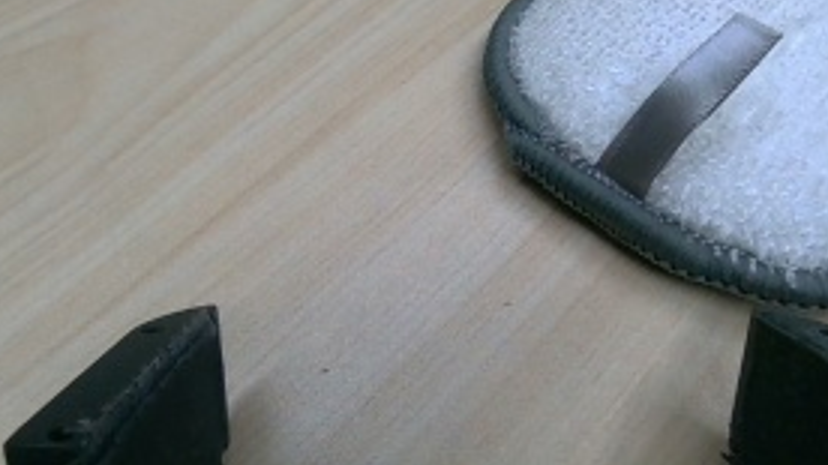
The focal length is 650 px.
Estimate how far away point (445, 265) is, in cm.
11.8
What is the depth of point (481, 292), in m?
0.115
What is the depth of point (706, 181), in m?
0.112
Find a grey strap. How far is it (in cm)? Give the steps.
Position in the image: (721, 64)
Endpoints: (615, 181), (753, 22)
Size in the image = sqrt((753 - 615)^2 + (181 - 22)^2) = 211 px
Physical size: about 3.7 cm
Distance from the camera = focal length * physical size / size in the image = 650 * 3.7 / 211 = 11.4 cm
